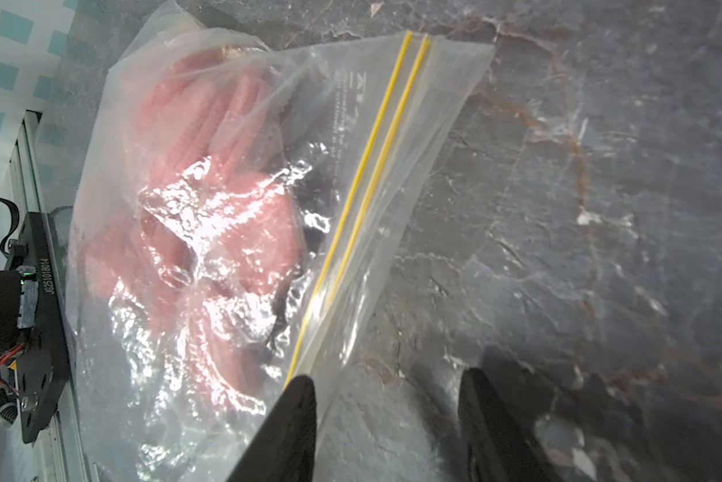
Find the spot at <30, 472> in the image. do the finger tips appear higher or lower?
higher
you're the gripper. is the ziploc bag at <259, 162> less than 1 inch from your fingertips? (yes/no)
no
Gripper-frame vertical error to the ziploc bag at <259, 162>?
0.034 m up
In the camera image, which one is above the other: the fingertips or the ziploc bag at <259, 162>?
the ziploc bag at <259, 162>
